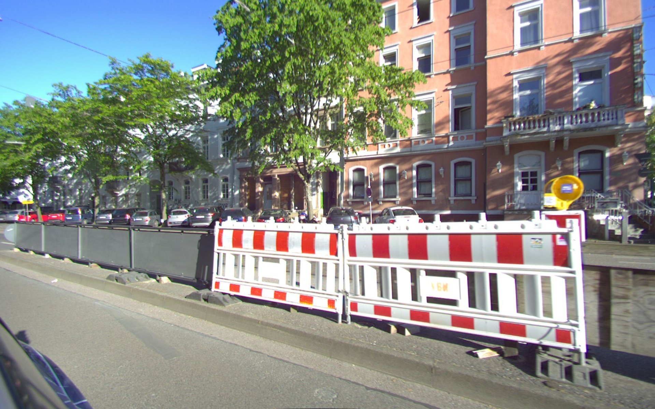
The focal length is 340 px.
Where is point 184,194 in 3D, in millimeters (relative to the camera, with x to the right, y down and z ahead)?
(-13694, -893, 33775)

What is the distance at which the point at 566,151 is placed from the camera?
16.7m

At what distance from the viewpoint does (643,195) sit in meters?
15.2

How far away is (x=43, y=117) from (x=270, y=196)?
19518 millimetres

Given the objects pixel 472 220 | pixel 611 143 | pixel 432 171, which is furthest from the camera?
pixel 432 171

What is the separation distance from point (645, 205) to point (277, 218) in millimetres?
16634

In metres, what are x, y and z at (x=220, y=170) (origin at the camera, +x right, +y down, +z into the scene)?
(-9.17, -2.89, 30.77)

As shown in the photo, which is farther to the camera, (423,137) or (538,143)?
(423,137)

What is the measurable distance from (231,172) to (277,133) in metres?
12.9

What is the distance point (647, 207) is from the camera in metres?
15.1

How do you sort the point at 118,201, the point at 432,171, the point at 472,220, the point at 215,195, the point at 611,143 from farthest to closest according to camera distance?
the point at 118,201 > the point at 215,195 > the point at 432,171 > the point at 472,220 > the point at 611,143

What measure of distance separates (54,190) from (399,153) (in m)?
50.2

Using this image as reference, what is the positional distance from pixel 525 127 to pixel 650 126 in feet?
15.7

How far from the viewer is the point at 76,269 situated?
7.17m

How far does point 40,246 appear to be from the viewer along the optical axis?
31.9 feet

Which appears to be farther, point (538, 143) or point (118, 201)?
point (118, 201)

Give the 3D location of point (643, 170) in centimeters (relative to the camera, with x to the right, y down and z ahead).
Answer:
(1434, -143, 1522)

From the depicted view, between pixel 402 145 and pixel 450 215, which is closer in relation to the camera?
pixel 450 215

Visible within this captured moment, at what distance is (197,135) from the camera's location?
107 ft

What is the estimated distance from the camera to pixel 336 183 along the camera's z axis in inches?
1031

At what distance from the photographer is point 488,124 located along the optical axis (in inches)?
730

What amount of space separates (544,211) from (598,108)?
4974 mm

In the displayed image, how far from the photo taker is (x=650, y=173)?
13.6 metres
